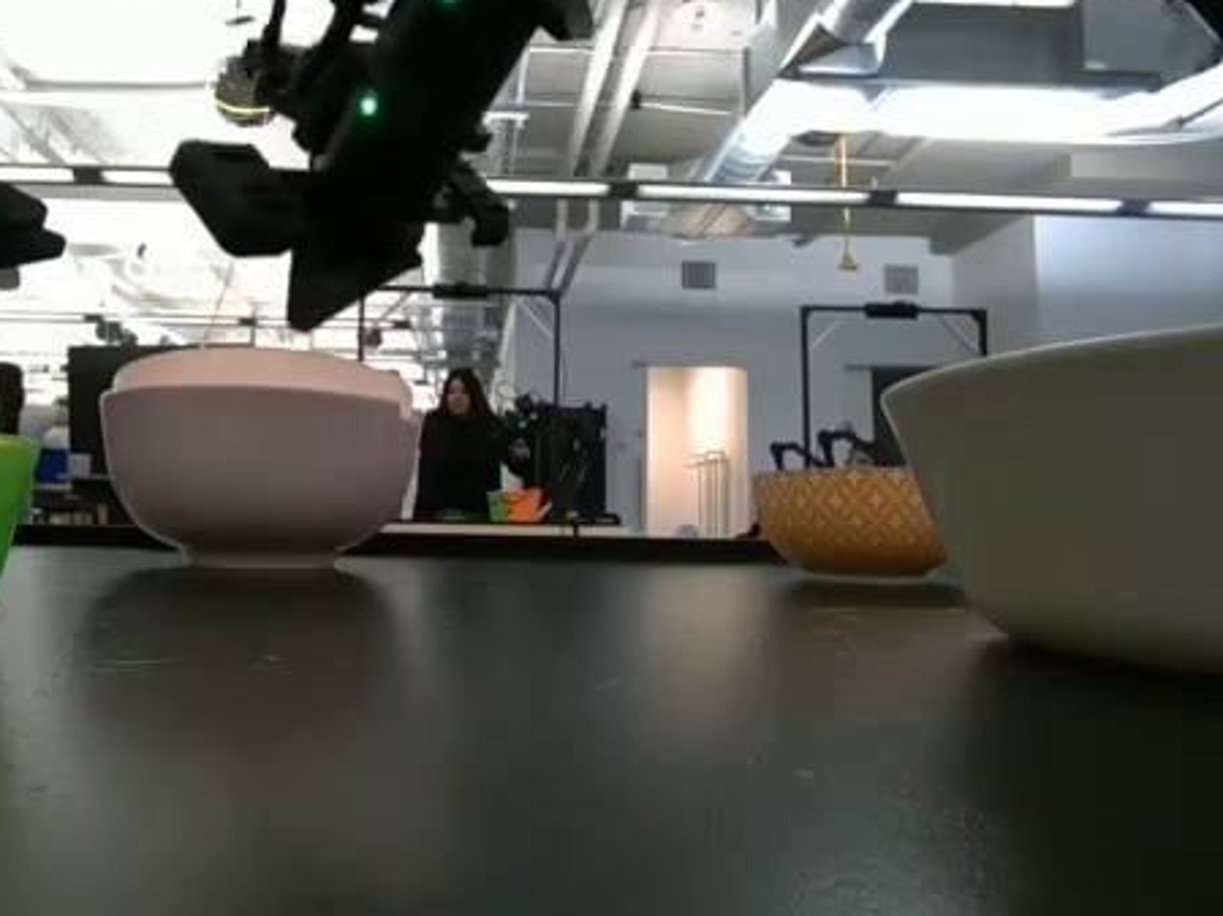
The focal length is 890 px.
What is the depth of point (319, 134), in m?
0.405
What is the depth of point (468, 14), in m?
0.348
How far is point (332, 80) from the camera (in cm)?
39.5
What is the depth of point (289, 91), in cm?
40.9
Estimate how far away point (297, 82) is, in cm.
39.8
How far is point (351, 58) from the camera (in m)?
0.388
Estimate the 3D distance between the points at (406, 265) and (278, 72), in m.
0.106
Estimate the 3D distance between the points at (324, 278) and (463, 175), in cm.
9.5
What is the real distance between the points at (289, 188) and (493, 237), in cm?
13.9
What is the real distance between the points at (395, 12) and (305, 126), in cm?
6.9
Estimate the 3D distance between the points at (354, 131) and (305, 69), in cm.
4.2
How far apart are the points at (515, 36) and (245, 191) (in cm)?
12.5
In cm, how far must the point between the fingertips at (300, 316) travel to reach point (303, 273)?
3.6
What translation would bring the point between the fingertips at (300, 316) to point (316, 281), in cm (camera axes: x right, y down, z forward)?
1.6, -1.3, -3.8
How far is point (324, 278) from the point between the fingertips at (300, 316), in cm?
5.2
